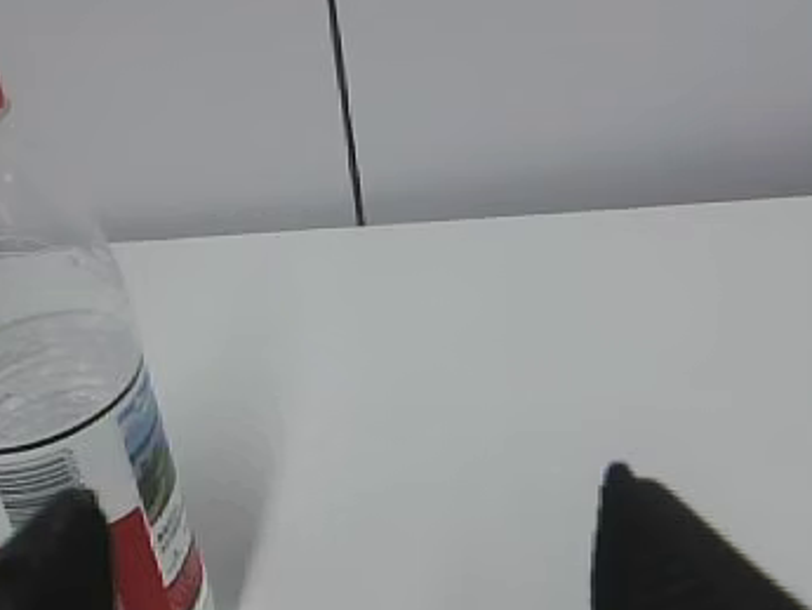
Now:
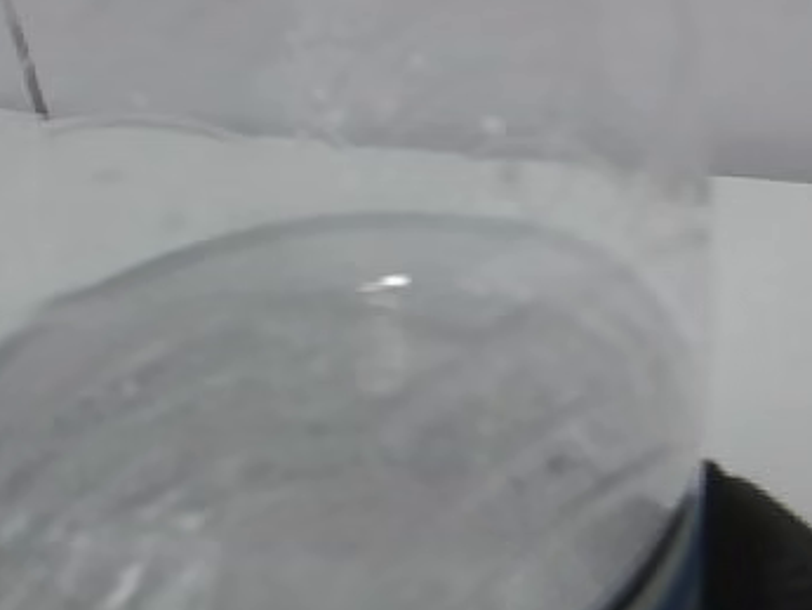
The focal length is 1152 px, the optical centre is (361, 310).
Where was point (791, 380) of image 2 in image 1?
[232, 346]
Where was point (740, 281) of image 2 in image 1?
[206, 302]
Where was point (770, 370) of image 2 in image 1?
[223, 344]
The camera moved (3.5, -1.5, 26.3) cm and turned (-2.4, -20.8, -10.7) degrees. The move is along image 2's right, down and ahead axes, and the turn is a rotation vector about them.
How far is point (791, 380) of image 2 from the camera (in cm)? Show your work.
In image 1: (232, 346)
Lens distortion: small
With the camera's turn undone = (232, 346) rotated by (2.4, 20.8, 10.7) degrees = (655, 313)
Disparity in x = 655 − 791 = -136 px
Pixels from centre = 655 − 361 = 294 px
Depth = (focal length × move right − pixels from centre × move ahead) ÷ disparity = (1152 × 3.5 − 294 × 26.3) ÷ (-136) = (4032 − 7732.2) ÷ (-136) = -3700.2 ÷ (-136) = 27.2 cm
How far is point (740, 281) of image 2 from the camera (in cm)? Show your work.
In image 1: (206, 302)
Lens distortion: small
With the camera's turn undone = (206, 302) rotated by (2.4, 20.8, 10.7) degrees = (636, 264)
Disparity in x = 636 − 740 = -104 px
Pixels from centre = 636 − 361 = 275 px
Depth = (focal length × move right − pixels from centre × move ahead) ÷ disparity = (1152 × 3.5 − 275 × 26.3) ÷ (-104) = (4032 − 7232.5) ÷ (-104) = -3200.5 ÷ (-104) = 30.8 cm
